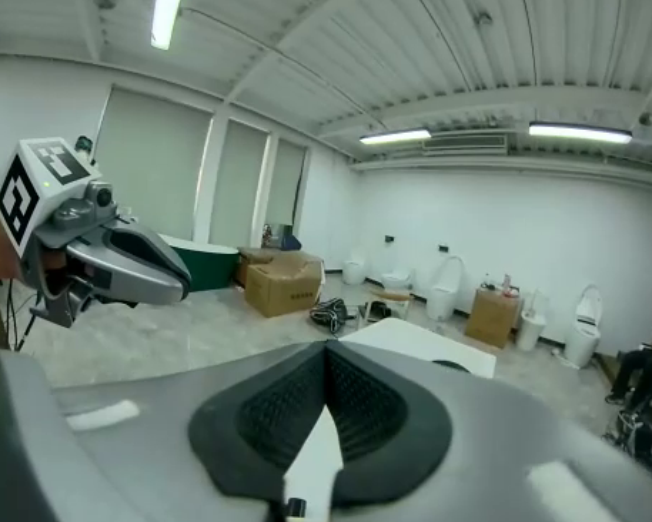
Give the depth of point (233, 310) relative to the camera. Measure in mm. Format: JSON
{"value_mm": 2511}
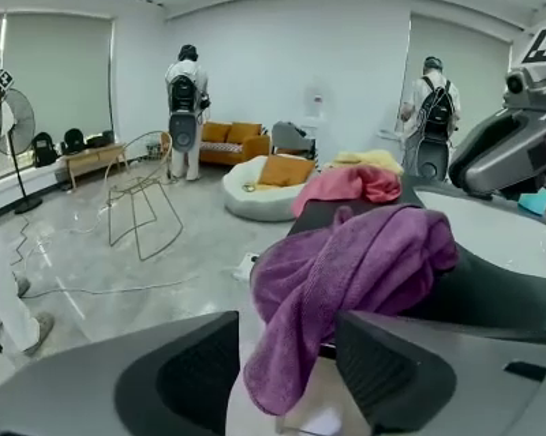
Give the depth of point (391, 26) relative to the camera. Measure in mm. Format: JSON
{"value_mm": 1842}
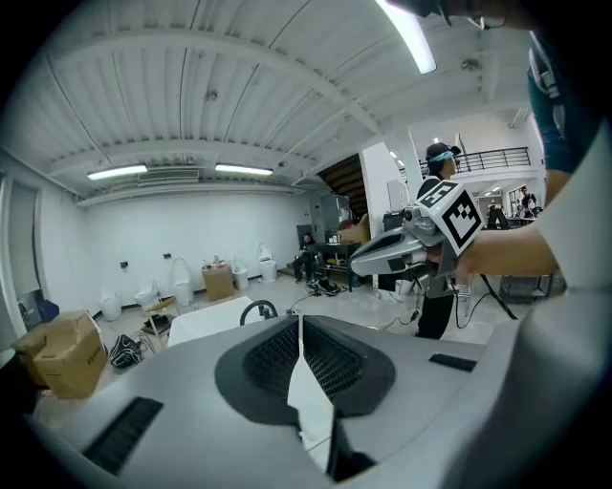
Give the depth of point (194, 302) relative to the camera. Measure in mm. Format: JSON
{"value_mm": 2725}
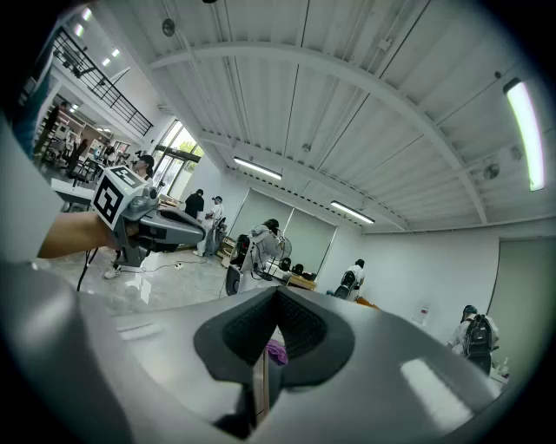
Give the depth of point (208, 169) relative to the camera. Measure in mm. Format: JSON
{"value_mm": 4662}
